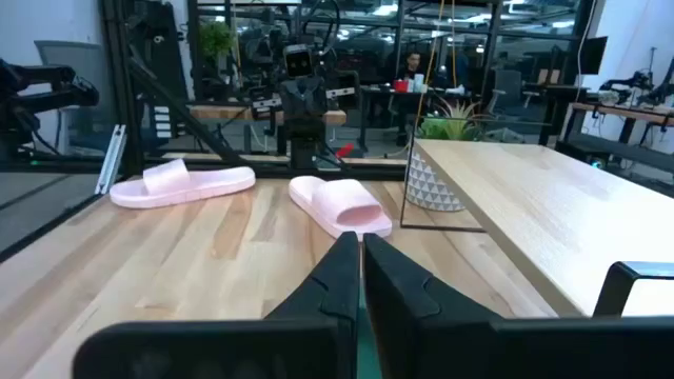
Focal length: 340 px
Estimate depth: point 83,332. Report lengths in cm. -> Somewhere near 31.4 centimeters.
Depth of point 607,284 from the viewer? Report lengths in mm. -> Approximately 155 millimeters.
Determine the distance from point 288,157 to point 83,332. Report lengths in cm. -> Approximately 59.4 centimeters.
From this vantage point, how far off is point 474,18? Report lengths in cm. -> Estimated at 426.3 centimeters.
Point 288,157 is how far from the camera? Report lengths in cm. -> It's 85.8 centimeters away.
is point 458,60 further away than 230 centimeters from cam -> Yes
